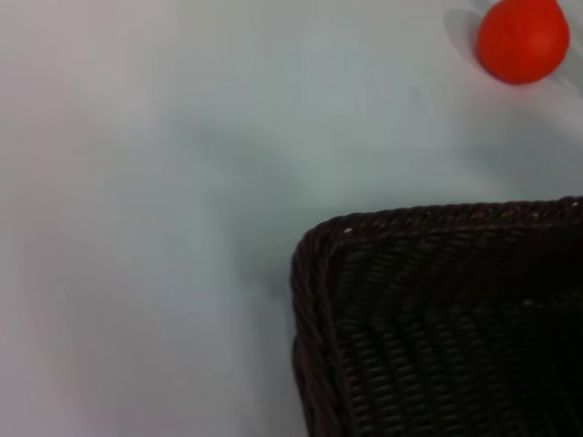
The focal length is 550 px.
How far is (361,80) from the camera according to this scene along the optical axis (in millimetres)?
465

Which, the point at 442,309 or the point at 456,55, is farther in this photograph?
the point at 456,55

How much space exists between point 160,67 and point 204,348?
22.5 centimetres

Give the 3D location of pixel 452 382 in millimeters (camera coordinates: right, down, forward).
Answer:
(103, 100, 344)

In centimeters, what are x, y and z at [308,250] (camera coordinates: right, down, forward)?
(1.1, 1.4, 26.7)

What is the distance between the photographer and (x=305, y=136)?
1.397ft

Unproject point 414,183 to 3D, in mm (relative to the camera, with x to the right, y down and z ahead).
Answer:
(98, -29, 425)

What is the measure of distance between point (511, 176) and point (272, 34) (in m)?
0.23

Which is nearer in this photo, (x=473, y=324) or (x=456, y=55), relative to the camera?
(x=473, y=324)

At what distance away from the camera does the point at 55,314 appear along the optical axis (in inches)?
12.85

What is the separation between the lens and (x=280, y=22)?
1.589 feet

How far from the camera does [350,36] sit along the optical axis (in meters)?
0.49

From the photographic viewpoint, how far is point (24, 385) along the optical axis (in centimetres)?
30.4

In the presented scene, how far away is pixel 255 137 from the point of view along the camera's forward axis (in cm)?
41.7

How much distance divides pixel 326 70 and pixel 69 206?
23.2cm

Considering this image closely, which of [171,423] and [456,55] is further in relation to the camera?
[456,55]

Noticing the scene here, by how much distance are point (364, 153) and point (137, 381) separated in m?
0.23

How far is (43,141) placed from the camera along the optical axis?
15.03 inches

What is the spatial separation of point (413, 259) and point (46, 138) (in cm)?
25.7

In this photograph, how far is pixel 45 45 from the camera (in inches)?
16.48

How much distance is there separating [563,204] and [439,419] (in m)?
0.14
